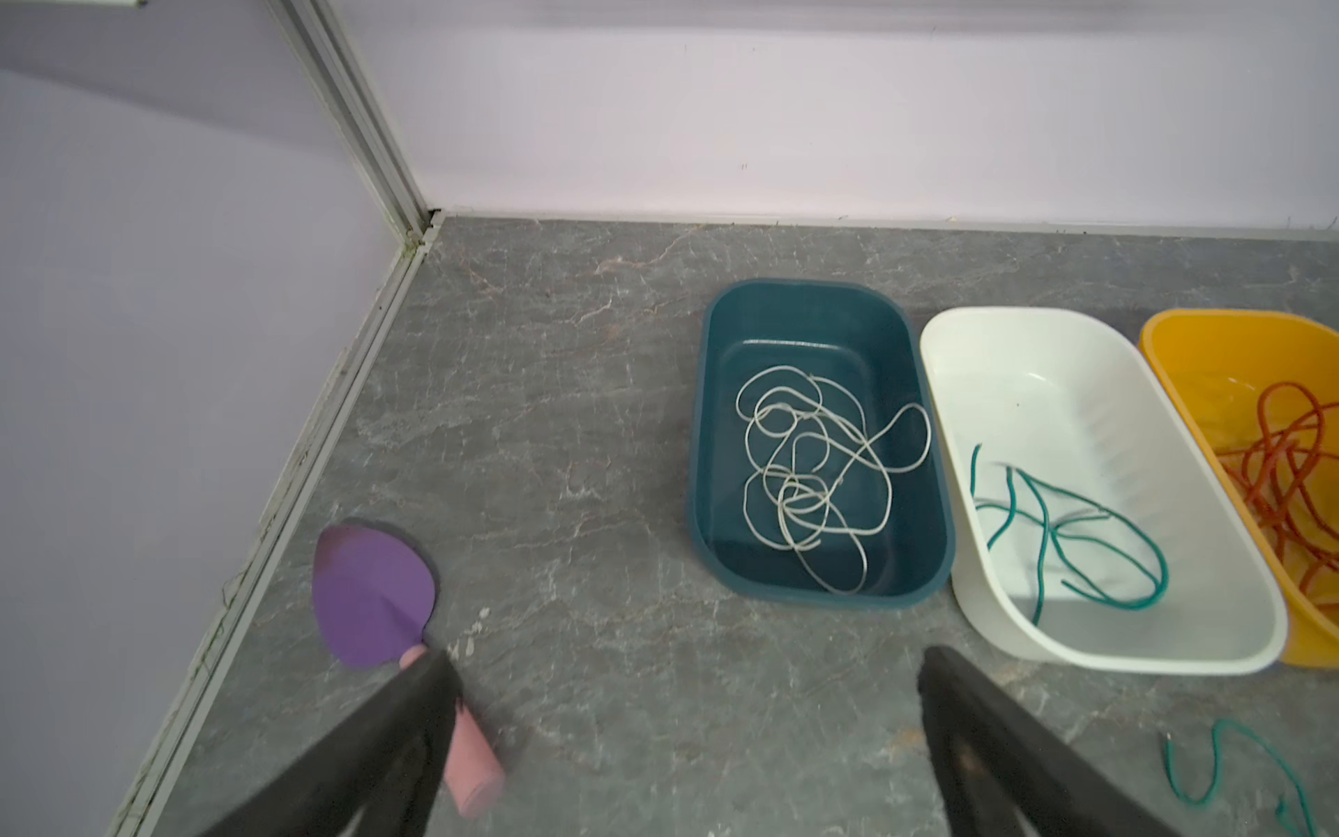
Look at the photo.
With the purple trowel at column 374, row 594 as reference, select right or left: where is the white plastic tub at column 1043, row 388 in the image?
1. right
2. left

1

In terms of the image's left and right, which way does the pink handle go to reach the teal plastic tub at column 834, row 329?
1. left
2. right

2

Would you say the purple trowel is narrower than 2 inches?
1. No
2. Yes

1

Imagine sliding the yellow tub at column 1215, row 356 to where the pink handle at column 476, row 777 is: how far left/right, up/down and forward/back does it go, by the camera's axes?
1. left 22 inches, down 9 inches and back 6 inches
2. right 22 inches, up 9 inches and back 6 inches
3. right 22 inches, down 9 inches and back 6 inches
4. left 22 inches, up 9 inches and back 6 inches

1

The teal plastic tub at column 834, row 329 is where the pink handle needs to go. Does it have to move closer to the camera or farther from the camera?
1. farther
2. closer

1

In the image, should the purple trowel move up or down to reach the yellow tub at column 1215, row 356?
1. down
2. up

2

